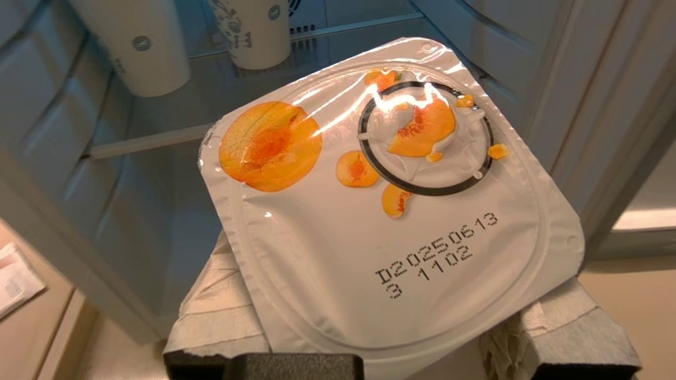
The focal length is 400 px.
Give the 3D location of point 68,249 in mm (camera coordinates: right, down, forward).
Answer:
(-175, 39, 264)

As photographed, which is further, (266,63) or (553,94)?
(266,63)

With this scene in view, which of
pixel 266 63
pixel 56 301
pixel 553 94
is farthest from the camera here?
pixel 56 301

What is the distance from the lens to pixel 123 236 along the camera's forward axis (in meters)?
0.317

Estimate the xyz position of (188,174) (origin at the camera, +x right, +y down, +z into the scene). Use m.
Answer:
(-0.171, -0.018, 0.464)

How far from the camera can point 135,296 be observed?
0.325m

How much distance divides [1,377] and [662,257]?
660mm

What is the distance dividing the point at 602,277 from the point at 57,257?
477 millimetres

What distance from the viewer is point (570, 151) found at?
24.4 centimetres

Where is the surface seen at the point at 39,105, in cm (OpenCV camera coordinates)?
(-17.7, -5.0, 24.0)

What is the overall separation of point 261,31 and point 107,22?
10.5 centimetres

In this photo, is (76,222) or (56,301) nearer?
(76,222)

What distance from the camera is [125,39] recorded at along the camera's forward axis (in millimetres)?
285

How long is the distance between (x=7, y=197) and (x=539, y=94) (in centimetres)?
32.3

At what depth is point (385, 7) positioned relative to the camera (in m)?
0.407

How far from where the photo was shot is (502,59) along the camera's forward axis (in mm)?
279

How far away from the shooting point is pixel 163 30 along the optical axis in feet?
0.953

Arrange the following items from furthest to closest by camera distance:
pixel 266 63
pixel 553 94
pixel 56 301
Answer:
1. pixel 56 301
2. pixel 266 63
3. pixel 553 94

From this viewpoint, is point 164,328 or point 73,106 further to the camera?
point 164,328

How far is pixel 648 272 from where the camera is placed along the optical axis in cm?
41.0

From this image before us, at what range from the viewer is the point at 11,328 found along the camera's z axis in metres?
0.414

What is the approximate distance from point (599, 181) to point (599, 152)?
19 millimetres

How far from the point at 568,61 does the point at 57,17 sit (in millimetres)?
322
